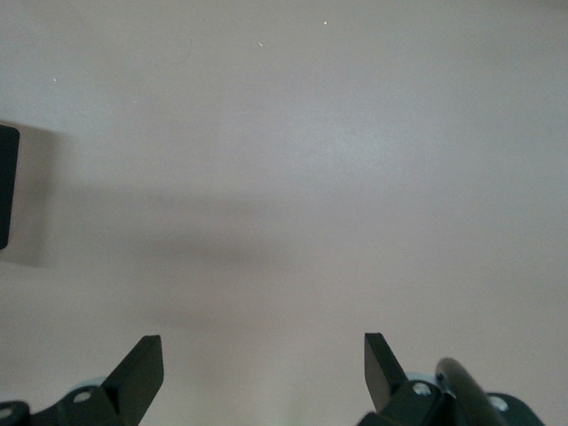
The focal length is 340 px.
Estimate how far from the lens pixel (177, 343) is. Give it in cm. Return JSON.
Answer:
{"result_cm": 66.4}
Please report the distance between the lens and pixel (2, 308). Give it in cm. Return JSON.
Answer:
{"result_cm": 65.7}
Give the depth of pixel (135, 81) relative to the camera. Give it in cm. Return JSON.
Answer:
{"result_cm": 59.8}
How far away does pixel (297, 23) sit from the point where this was shot in cm? Return JSON.
Answer:
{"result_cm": 58.4}
Please report the distance between the lens and pixel (86, 276). Give it in cm. Return JSON.
Answer:
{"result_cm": 64.8}
Estimate the real-world distance between pixel (86, 276) and pixel (177, 343). Give it in cm. Return JSON.
Answer:
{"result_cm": 21.4}
What's the depth to pixel (161, 180) in cm? Return JSON.
Answer:
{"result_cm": 62.2}
